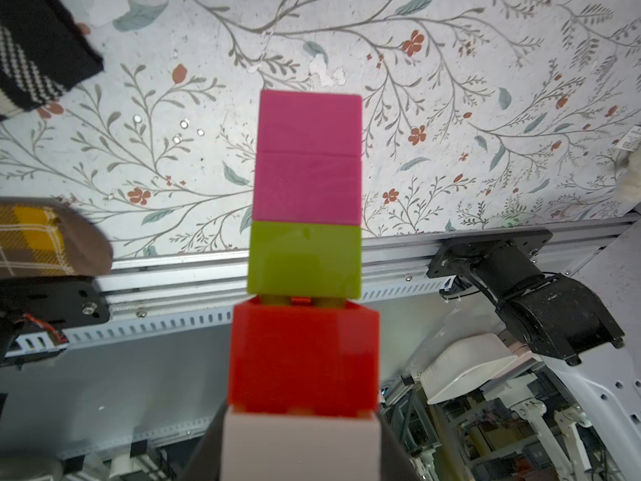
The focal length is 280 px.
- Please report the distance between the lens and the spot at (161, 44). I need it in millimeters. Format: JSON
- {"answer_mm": 158}
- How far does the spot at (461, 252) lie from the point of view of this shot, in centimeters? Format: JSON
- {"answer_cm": 39.6}
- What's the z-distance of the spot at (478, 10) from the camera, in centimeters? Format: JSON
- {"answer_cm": 20.0}
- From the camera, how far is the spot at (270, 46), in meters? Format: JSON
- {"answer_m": 0.176}
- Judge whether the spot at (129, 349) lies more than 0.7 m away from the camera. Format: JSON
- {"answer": false}
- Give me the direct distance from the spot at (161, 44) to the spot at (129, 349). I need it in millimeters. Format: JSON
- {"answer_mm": 331}
